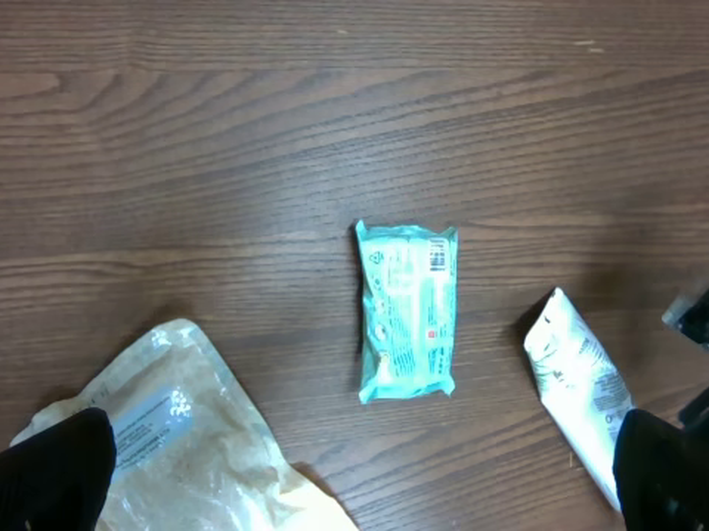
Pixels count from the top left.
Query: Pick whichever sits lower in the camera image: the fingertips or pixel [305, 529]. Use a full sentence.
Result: Pixel [305, 529] is lower in the camera image.
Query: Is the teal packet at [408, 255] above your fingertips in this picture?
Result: Yes.
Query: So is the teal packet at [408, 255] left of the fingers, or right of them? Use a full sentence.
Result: For alignment with the teal packet, the direction of travel is right.
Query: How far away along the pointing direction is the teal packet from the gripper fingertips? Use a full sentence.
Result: Ignoring sideways offset, the teal packet is ahead of the fingertips along the tool axis by 24.5 centimeters.
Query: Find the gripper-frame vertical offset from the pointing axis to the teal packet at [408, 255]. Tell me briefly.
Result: The gripper should go 7.4 centimeters down.
